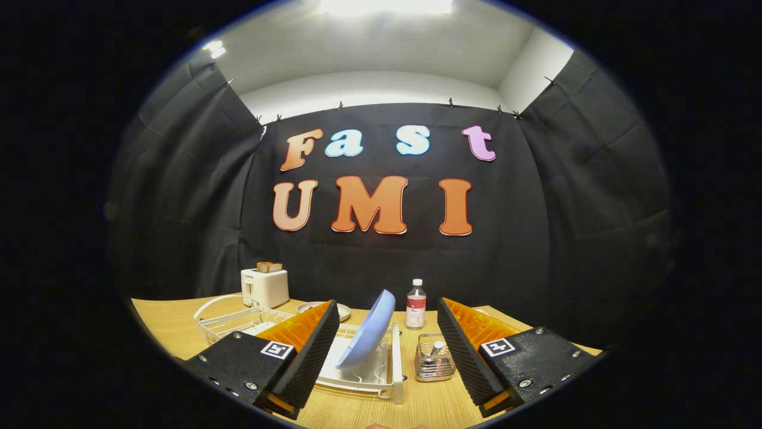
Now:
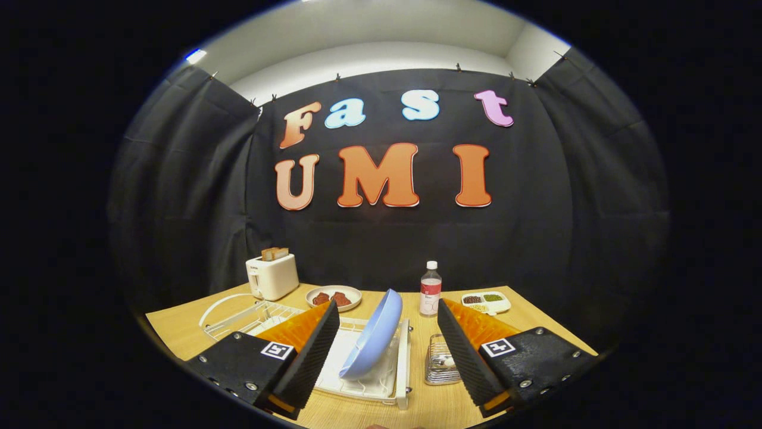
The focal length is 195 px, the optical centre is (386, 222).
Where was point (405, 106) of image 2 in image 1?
[399, 141]
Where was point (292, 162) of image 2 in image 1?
[290, 185]
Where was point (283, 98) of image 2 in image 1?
[287, 120]
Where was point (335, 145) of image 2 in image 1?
[333, 173]
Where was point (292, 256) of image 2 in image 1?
[284, 272]
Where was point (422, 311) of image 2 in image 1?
[409, 324]
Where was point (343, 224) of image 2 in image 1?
[335, 247]
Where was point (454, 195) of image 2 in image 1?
[438, 224]
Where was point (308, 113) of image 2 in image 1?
[310, 139]
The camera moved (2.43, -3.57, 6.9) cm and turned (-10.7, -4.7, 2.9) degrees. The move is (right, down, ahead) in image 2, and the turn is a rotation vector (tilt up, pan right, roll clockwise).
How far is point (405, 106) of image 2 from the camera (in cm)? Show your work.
Same point in image 1: (399, 141)
Lens distortion: too large to triangulate
Depth ≈ 77.1 cm
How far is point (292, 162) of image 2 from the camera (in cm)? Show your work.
Same point in image 1: (290, 185)
Lens distortion: too large to triangulate
Depth ≈ 87.6 cm
